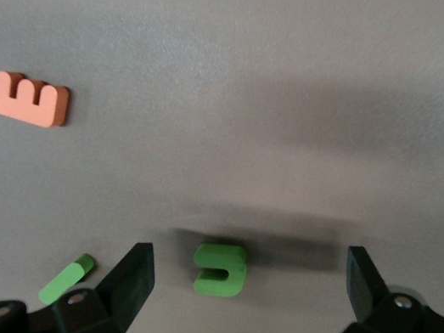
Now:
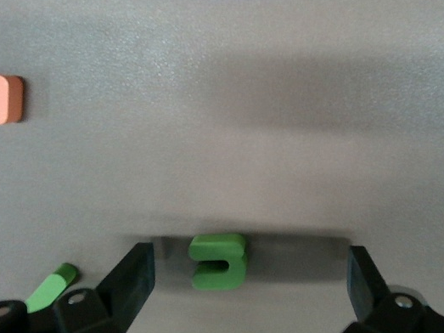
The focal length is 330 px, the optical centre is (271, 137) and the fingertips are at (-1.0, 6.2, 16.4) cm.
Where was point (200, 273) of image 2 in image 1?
[202, 279]
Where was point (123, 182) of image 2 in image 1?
[144, 187]
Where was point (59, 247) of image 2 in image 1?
[81, 239]
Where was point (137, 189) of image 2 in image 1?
[155, 195]
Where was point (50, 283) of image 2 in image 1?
[70, 270]
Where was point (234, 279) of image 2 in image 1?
[233, 287]
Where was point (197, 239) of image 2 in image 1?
[202, 248]
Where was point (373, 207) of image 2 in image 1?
[375, 223]
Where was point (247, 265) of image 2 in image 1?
[247, 275]
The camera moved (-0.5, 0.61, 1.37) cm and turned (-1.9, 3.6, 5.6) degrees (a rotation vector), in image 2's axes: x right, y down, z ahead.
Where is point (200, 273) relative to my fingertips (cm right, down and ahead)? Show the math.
Same point in image 1: (202, 279)
Lens distortion: small
Without the rotation = (202, 279) rotated by (1.9, -3.6, -5.6) degrees = (195, 275)
Shift in x = 195 - 200 = -5 px, too small to triangulate
Depth by eye: about 14.5 cm
Right of the camera = (x - centre x) * depth / focal length = (200 - 271) * 14.5 / 330 = -3.1 cm
Down from the camera = (y - centre y) * depth / focal length = (273 - 137) * 14.5 / 330 = 6.0 cm
Offset = (right, down, depth) - fingertips = (-3.1, 6.0, 14.5) - (-1.0, 6.2, 16.4) = (-2.1, -0.2, -1.9) cm
Between the fingers? maybe
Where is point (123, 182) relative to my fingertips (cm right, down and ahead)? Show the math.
Same point in image 1: (144, 187)
Lens distortion: small
Without the rotation = (144, 187) rotated by (1.9, -3.6, -5.6) degrees = (125, 190)
Shift in y = 190 - 182 = 8 px, too small to triangulate
Depth by eye: about 14.5 cm
Right of the camera = (x - centre x) * depth / focal length = (123 - 271) * 14.5 / 330 = -6.5 cm
Down from the camera = (y - centre y) * depth / focal length = (182 - 137) * 14.5 / 330 = 2.0 cm
Offset = (right, down, depth) - fingertips = (-6.5, 2.0, 14.5) - (-1.0, 6.2, 16.4) = (-5.5, -4.2, -1.9) cm
Between the fingers? no
